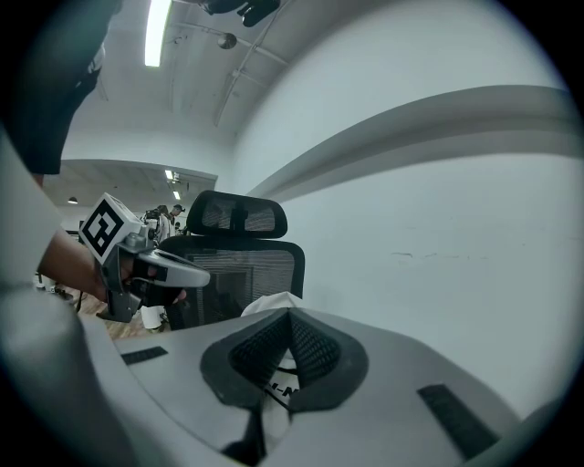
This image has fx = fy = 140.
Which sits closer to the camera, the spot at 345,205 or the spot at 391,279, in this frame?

the spot at 391,279

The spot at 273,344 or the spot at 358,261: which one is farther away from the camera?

the spot at 358,261

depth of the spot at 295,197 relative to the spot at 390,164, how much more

482 mm

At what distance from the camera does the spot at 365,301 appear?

509 mm

